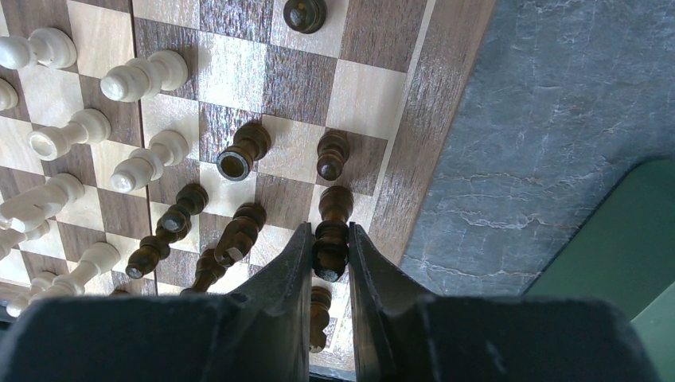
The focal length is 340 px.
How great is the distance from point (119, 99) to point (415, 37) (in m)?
0.113

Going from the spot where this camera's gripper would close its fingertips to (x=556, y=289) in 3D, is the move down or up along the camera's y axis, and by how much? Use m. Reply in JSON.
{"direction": "down", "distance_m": 0.040}

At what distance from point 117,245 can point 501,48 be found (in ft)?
0.775

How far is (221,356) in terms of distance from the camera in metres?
0.035

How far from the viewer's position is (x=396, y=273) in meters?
0.092

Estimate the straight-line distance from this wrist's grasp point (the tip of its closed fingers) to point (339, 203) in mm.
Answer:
20

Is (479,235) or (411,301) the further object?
(479,235)

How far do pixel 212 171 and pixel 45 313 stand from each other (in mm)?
148

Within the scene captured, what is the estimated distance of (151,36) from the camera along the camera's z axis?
0.146 meters

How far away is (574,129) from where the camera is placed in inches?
6.83

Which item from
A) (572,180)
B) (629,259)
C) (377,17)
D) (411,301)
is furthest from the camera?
(572,180)

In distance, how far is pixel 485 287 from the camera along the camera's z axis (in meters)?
0.228

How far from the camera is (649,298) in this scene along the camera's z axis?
0.147m

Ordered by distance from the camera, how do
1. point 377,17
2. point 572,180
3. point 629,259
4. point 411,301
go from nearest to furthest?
1. point 411,301
2. point 377,17
3. point 629,259
4. point 572,180

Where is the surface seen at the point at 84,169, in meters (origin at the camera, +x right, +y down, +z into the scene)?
(-0.135, -0.012, 0.182)

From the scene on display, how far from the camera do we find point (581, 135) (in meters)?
0.174

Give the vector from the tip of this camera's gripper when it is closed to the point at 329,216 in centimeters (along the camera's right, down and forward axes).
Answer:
(-0.1, -0.6, 1.0)

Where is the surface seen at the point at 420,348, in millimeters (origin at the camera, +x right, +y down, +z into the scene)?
(9, 16, 36)

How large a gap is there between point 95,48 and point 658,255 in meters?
0.265

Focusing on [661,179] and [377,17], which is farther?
[661,179]

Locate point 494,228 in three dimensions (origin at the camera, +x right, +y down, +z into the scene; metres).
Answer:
(0.095, 0.022, 0.205)

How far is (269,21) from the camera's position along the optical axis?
0.139m

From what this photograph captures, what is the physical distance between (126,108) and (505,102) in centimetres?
18.5

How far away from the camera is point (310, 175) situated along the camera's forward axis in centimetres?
17.2

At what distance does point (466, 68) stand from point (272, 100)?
0.085 metres

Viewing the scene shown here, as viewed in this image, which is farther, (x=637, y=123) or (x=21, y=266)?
(x=21, y=266)

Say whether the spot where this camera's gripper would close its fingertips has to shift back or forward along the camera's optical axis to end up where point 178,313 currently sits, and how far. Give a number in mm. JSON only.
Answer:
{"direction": "back", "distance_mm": 116}
